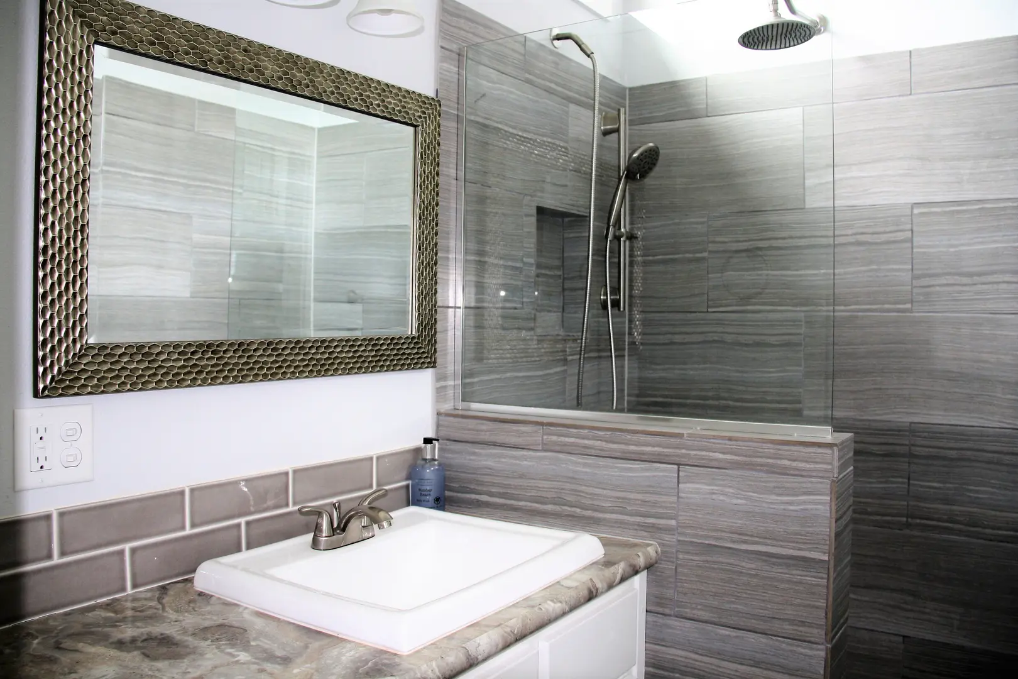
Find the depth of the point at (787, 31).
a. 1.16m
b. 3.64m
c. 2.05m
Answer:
c.
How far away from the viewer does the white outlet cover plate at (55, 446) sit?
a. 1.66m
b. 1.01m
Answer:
a.
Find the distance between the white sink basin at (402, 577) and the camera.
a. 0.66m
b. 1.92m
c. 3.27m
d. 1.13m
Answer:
b.
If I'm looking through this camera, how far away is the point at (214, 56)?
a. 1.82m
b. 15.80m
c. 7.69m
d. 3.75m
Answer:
a.
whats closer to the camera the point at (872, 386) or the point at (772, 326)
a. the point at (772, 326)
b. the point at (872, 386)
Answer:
a.
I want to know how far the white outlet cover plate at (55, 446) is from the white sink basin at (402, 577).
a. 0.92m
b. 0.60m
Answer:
b.
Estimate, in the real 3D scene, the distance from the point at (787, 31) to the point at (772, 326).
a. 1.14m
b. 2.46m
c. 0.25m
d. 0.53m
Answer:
d.
